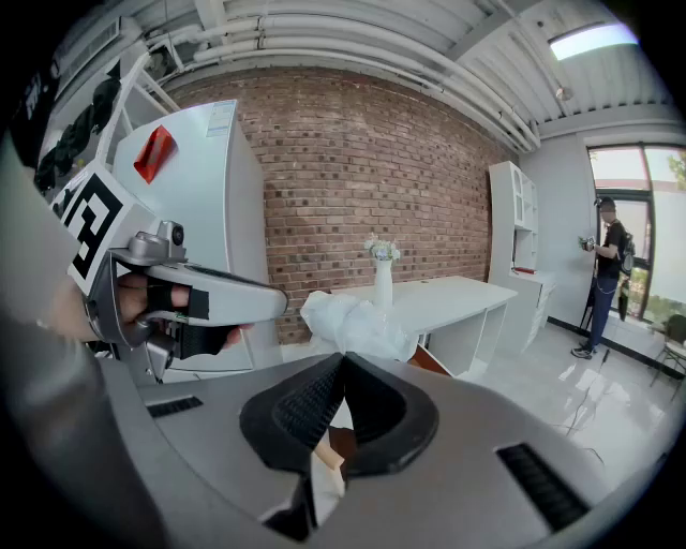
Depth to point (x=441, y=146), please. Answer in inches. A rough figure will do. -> 45 inches
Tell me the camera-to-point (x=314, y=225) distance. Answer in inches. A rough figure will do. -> 40 inches
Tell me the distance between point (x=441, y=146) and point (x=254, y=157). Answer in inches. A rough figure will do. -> 61 inches
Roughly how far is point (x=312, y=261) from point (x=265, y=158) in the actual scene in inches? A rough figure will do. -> 30 inches
